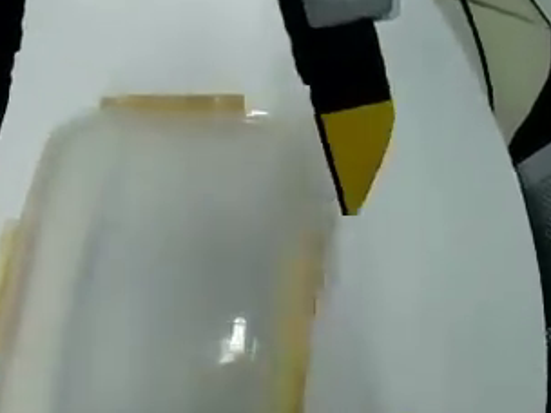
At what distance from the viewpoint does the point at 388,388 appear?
0.170m

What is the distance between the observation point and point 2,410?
0.147 meters

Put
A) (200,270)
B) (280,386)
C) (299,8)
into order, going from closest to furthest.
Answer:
(299,8) < (280,386) < (200,270)

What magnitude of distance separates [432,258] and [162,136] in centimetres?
17.4

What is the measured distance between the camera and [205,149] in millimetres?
224

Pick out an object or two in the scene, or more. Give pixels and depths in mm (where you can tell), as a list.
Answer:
- white table (435, 267): 199 mm
- clear container (147, 341)

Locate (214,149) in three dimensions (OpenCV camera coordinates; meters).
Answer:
(-0.035, -0.034, 0.224)

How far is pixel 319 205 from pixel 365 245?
0.033m

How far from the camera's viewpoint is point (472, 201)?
21.9 cm

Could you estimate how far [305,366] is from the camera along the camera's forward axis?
6.83 inches

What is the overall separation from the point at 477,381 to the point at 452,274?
0.061 meters

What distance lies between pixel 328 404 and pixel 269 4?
29.3cm

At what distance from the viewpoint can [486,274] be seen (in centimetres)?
19.9

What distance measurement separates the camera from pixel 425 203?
0.216 metres

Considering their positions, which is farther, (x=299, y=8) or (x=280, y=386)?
(x=280, y=386)

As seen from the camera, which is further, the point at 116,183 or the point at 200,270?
the point at 116,183

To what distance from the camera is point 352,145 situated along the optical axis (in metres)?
0.104

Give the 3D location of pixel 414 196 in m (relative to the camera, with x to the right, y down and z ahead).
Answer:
(0.083, -0.007, 0.217)
